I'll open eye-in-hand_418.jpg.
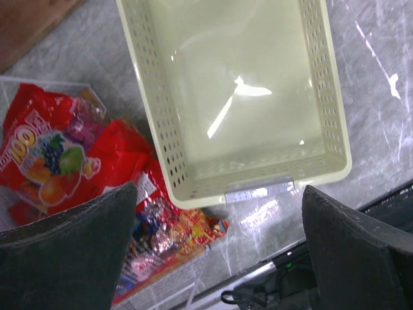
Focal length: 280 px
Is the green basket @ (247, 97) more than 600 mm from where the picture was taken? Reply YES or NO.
NO

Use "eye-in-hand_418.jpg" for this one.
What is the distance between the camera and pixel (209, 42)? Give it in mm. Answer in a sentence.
Along the camera's viewing axis, pixel (209, 42) is 371 mm out.

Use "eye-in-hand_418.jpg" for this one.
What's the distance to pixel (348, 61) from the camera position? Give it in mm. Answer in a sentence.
Pixel (348, 61) appears at a camera distance of 343 mm.

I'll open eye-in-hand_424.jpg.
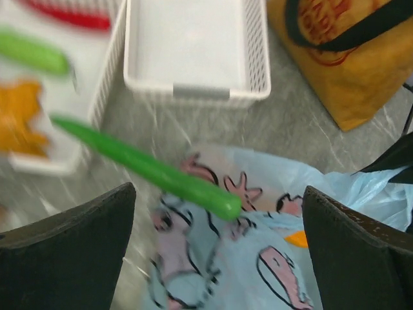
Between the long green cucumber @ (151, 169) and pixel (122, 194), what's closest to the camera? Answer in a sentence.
Of the long green cucumber @ (151, 169) and pixel (122, 194), nearest the camera position is pixel (122, 194).

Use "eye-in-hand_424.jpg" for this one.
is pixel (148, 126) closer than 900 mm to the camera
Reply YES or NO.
YES

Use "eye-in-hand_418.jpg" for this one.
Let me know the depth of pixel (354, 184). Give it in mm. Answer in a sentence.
Pixel (354, 184) has a depth from the camera of 367 mm.

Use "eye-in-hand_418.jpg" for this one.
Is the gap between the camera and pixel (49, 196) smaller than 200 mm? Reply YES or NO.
NO

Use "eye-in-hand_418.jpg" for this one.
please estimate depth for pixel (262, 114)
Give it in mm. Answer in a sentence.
Along the camera's viewing axis, pixel (262, 114) is 373 mm out.

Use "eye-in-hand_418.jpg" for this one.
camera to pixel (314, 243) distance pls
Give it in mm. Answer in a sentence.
The depth at pixel (314, 243) is 120 mm.

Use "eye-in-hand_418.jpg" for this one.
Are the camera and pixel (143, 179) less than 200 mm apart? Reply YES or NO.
NO

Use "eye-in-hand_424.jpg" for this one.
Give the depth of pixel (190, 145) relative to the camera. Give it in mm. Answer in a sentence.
Looking through the camera, pixel (190, 145) is about 449 mm away.

